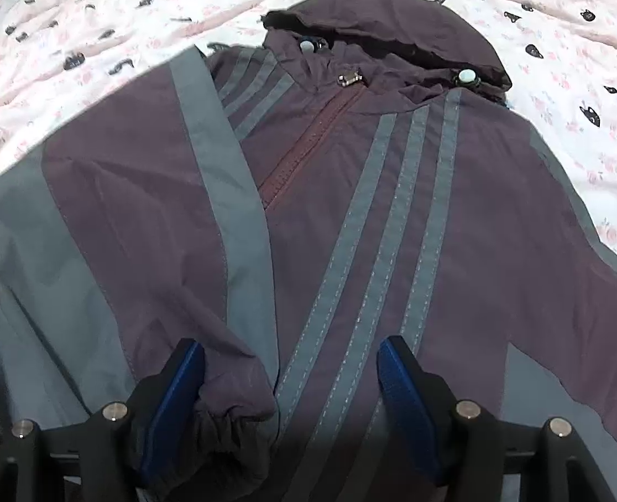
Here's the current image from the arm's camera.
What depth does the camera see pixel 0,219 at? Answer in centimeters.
11.8
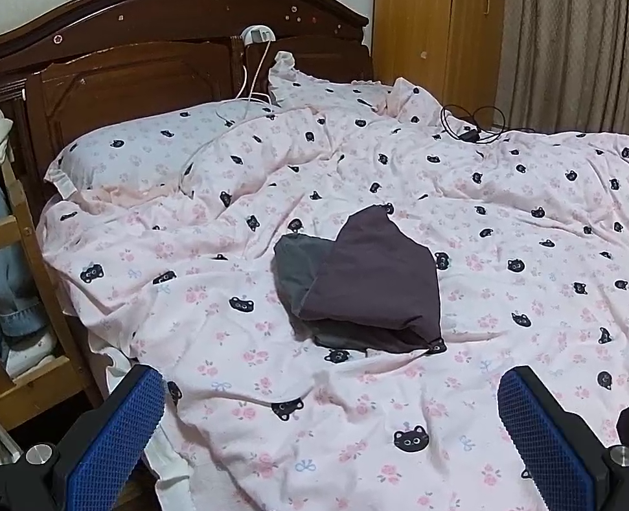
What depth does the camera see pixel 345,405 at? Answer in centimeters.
35.7
